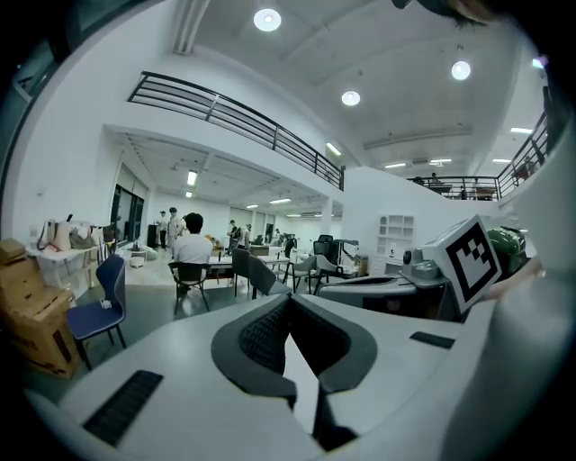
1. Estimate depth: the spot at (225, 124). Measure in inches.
roughly 88.1 inches
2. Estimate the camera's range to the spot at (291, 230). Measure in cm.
roughly 667.5 centimetres
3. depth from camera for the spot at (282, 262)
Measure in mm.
roughly 3028 millimetres
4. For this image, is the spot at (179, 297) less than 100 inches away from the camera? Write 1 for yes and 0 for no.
1
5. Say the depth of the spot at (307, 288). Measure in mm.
roughly 2702 millimetres
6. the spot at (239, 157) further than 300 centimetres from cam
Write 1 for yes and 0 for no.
0
